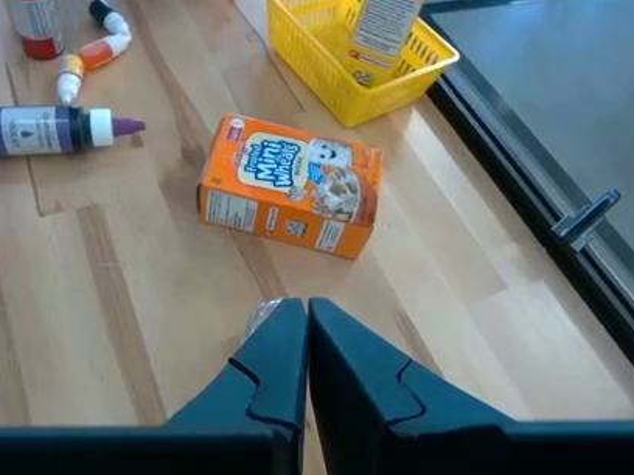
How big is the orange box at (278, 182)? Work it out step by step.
Actual span ~ 12.0 cm
Edge pixels: (206, 164), (376, 207)
Span in the image = sqrt((376 - 206)**2 + (207 - 164)**2) = 175 px
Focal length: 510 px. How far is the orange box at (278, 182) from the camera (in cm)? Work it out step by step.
Distance from the camera = focal length * actual span / span in the image = 510 * 12.0 / 175 = 35.0 cm
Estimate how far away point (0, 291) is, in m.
0.321
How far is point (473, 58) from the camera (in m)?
2.018
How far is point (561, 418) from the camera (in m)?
0.328
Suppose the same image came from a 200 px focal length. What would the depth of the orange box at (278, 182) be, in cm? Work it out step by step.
Distance from the camera = focal length * actual span / span in the image = 200 * 12.0 / 175 = 13.7 cm
